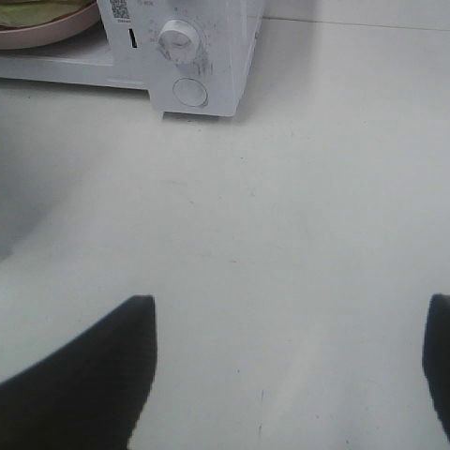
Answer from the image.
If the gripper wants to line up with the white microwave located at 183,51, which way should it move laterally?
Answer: left
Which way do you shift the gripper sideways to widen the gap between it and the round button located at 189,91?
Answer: right
